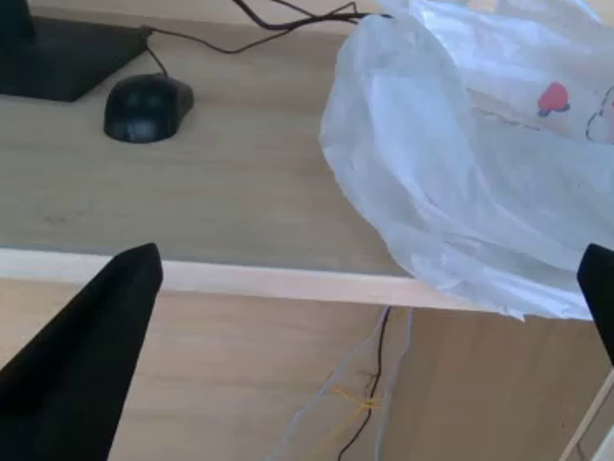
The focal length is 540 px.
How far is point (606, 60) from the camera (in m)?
0.39
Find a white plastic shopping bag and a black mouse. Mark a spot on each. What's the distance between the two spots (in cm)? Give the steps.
White plastic shopping bag: pixel (583, 157), depth ≈ 19.1 cm
Black mouse: pixel (146, 109), depth ≈ 36.2 cm
Gap across the image ≈ 22.8 cm
Depth gap = 36.2 - 19.1 = 17.1 cm
Straight-line distance = √(gap across the image² + depth gap²) = √(22.8² + 17.1²) = 28.5 cm
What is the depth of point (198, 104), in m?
0.43
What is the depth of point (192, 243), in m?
0.27
